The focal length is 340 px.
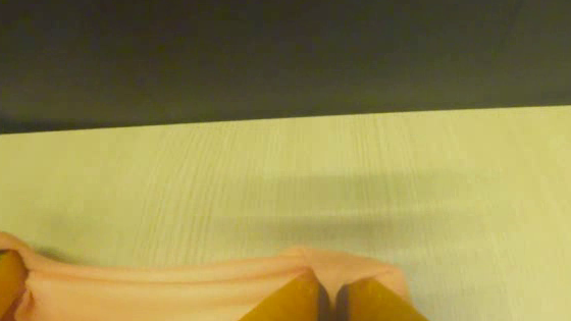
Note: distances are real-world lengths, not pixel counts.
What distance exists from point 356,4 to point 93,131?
0.30m

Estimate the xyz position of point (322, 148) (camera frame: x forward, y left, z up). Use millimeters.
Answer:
(259, -30, 11)

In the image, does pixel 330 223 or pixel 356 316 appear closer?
pixel 356 316

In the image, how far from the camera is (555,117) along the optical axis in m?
0.24

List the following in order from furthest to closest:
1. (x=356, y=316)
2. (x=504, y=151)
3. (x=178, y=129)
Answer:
1. (x=178, y=129)
2. (x=504, y=151)
3. (x=356, y=316)

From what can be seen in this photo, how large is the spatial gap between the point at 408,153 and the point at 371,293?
0.15 m

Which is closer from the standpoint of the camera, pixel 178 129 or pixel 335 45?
pixel 335 45

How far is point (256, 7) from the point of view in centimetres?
19.3

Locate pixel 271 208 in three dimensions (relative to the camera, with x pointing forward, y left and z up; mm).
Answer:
(227, 10, -38)

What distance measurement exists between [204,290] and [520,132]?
28.8 centimetres

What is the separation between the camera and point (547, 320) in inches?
5.07

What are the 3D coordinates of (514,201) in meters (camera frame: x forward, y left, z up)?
(0.194, -0.163, -0.038)

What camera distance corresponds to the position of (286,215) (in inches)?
8.73

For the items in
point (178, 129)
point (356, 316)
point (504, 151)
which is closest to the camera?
point (356, 316)

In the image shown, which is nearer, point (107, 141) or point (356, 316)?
point (356, 316)

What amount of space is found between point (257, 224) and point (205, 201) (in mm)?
47

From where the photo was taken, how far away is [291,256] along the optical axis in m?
0.19

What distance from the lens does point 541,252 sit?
16.2 centimetres

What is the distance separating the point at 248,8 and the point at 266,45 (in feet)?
0.12

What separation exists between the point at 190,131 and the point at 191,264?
14.3 cm

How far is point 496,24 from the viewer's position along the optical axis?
0.18m

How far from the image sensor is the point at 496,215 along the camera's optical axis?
0.19m

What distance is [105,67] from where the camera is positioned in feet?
0.79
